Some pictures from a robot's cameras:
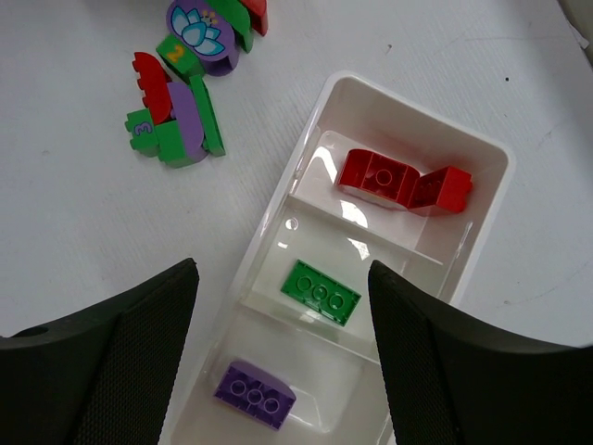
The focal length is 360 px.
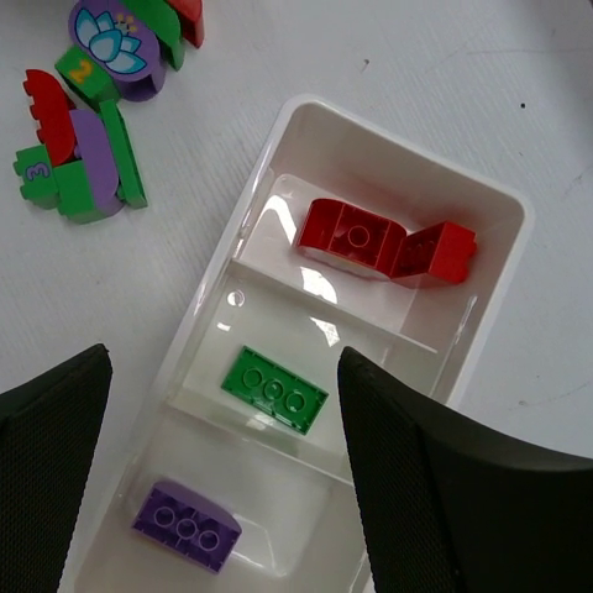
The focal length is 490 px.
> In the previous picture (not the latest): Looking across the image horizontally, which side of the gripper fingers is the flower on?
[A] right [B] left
B
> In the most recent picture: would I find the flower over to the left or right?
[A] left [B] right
A
